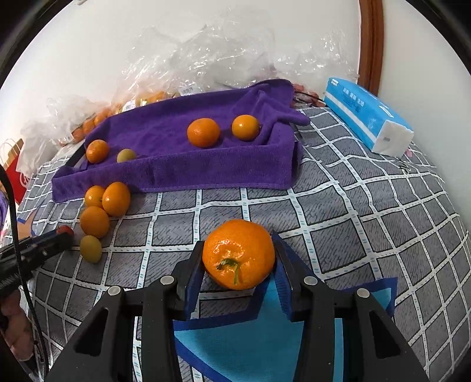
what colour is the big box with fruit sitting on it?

it's purple.

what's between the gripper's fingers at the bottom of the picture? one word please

fruit

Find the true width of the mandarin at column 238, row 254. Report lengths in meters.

0.040 m.

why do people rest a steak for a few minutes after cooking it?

resting helps the meat hold on to its juices when it's cut.

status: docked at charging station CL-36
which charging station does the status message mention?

it mentions charging station CL-36.

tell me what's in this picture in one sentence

a black gripper is at a round orange fruit on a table with a grid-patterned cover, with more fruit around a purple box and a clear plastic bag behind it.

